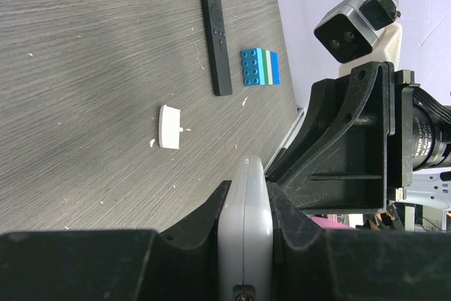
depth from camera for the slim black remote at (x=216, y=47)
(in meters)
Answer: 0.394
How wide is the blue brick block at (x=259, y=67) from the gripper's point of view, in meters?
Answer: 0.065
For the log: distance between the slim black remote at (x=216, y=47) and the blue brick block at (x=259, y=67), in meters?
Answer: 0.109
